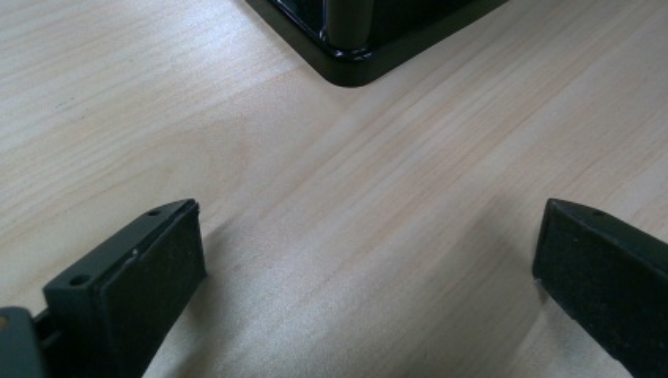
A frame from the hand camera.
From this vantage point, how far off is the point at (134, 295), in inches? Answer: 2.4 inches
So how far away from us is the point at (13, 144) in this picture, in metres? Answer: 0.114 metres
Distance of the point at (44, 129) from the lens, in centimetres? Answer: 11.6 centimetres
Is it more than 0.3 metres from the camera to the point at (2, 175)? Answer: nope
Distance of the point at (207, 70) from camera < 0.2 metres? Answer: yep
